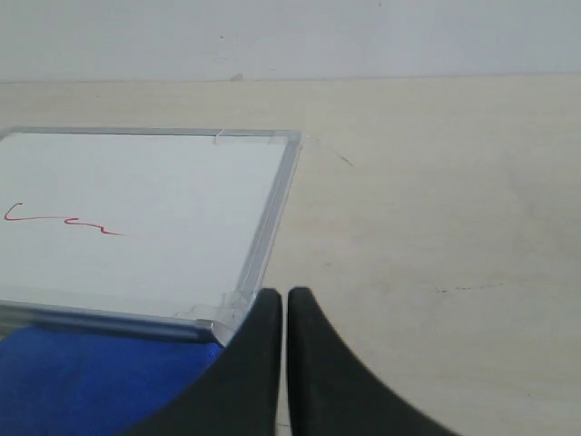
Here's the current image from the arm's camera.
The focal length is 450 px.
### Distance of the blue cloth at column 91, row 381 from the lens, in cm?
26.8

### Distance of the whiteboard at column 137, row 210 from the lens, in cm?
44.5

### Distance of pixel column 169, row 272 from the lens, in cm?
37.1

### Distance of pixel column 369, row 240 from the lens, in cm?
38.3

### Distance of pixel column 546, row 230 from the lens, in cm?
37.5

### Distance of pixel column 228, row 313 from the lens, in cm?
32.9

